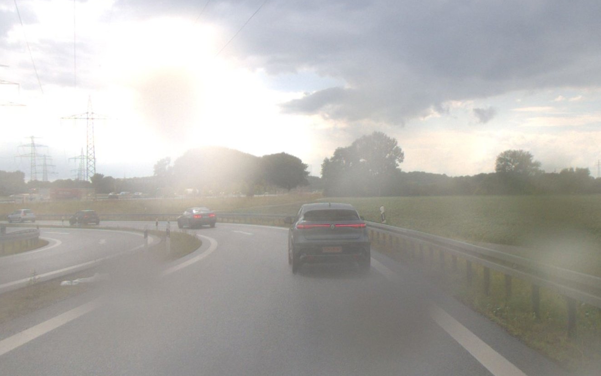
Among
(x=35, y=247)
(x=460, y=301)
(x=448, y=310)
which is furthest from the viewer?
(x=35, y=247)

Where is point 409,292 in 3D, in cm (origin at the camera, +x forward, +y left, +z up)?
(1243, -185, -169)

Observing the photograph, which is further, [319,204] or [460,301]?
[319,204]

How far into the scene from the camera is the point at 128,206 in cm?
2504

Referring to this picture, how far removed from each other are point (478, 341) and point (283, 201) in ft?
25.8

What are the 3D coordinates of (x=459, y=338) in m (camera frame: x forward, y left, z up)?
(8.22, -1.79, -1.62)

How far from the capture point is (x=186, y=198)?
995 inches

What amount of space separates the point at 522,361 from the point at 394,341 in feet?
5.06

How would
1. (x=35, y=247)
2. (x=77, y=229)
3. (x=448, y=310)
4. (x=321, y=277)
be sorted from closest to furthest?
(x=448, y=310) < (x=321, y=277) < (x=35, y=247) < (x=77, y=229)

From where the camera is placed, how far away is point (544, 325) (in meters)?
9.32

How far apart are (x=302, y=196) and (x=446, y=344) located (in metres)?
7.93

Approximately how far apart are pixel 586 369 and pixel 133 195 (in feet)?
66.7

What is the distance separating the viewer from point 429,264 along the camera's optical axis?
17948mm

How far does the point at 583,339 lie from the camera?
26.8 feet

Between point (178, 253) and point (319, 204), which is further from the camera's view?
point (178, 253)

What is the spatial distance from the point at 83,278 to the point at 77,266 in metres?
5.32

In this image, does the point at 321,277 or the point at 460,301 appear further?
the point at 321,277

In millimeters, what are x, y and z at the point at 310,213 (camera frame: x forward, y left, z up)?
(15432, -210, -508)

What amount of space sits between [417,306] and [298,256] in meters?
5.02

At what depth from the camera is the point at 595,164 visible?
7.71 meters

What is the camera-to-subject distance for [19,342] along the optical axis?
26.7 feet

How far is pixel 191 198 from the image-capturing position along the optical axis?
82.7ft

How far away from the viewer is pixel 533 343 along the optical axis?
26.6 ft
